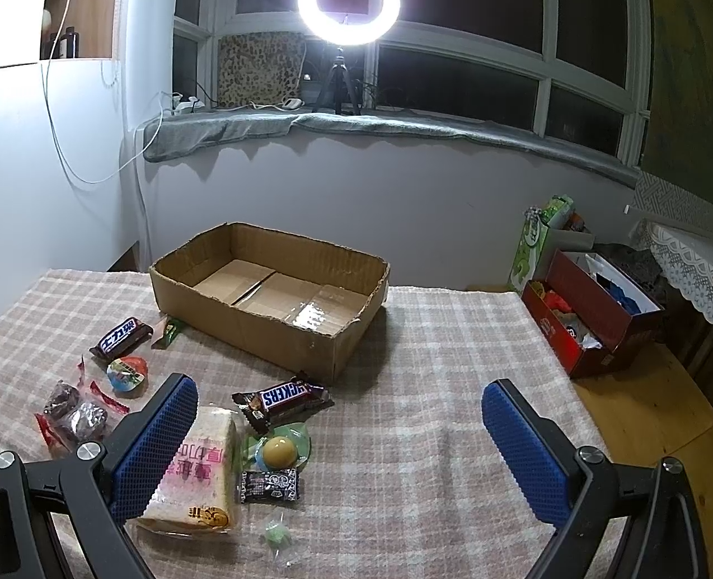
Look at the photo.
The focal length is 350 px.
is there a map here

no

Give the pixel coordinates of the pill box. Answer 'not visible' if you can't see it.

not visible

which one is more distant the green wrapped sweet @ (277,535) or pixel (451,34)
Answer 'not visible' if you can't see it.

pixel (451,34)

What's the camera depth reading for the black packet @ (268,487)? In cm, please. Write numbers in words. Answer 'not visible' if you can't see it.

twenty-two centimetres

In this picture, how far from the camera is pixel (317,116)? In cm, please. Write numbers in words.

seventy-three centimetres

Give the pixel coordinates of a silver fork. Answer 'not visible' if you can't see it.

not visible

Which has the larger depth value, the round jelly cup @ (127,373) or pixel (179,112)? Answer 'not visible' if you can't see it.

pixel (179,112)

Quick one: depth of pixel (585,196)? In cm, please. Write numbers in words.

eighty-six centimetres

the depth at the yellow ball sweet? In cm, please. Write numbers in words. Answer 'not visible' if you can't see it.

twenty-four centimetres

